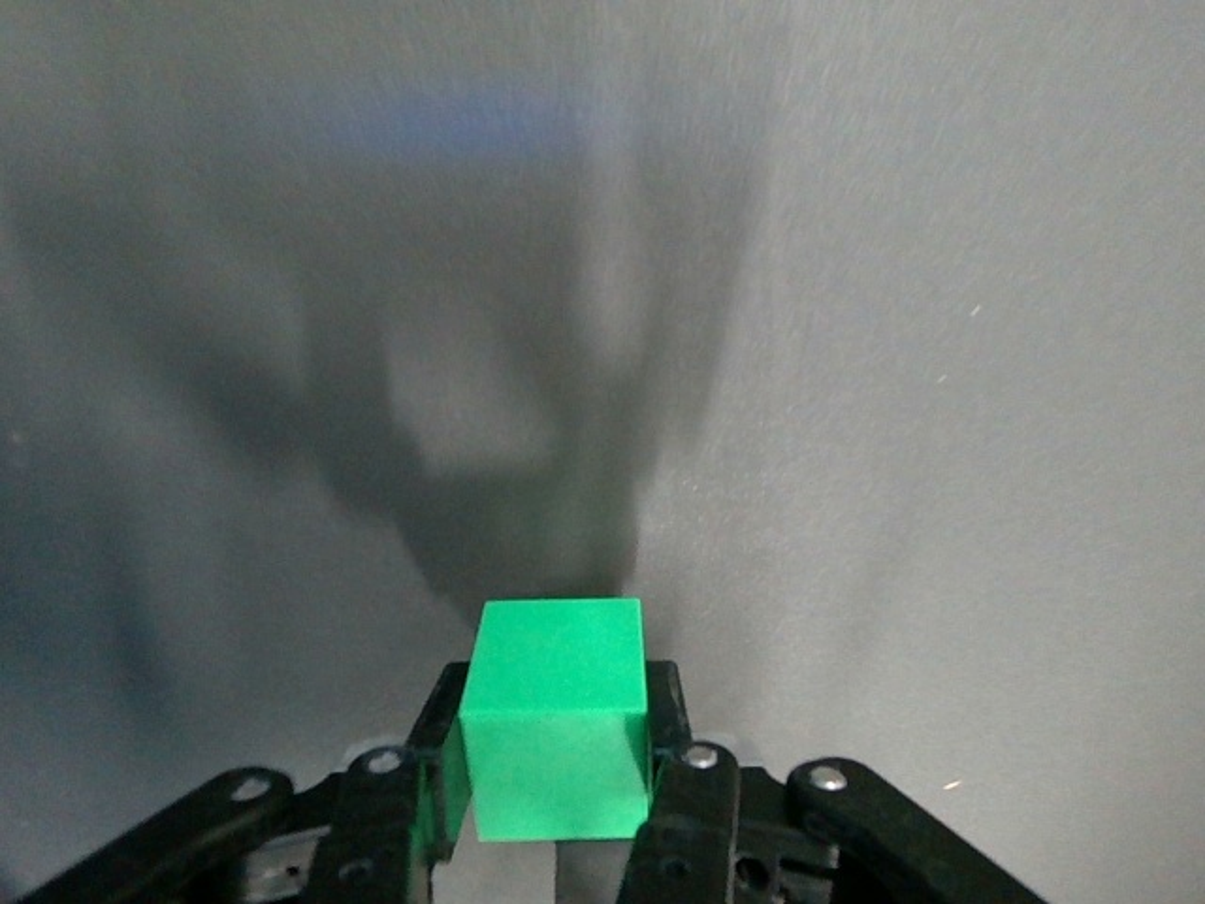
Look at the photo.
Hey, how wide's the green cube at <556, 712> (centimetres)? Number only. 3.3
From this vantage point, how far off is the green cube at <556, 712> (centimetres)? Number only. 13.0
